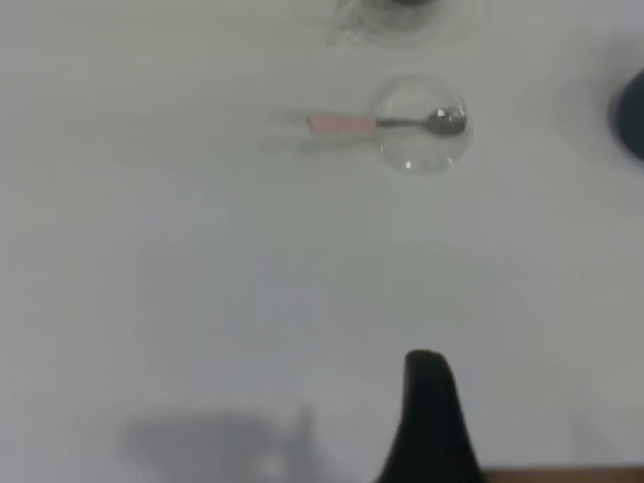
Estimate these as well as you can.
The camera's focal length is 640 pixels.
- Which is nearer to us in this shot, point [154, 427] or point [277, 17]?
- point [154, 427]
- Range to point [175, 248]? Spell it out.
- fifty centimetres
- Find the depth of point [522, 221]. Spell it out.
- fifty-four centimetres
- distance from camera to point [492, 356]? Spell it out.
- fifty centimetres
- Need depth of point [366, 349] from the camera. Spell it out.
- forty-nine centimetres
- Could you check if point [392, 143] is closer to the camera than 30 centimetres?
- no
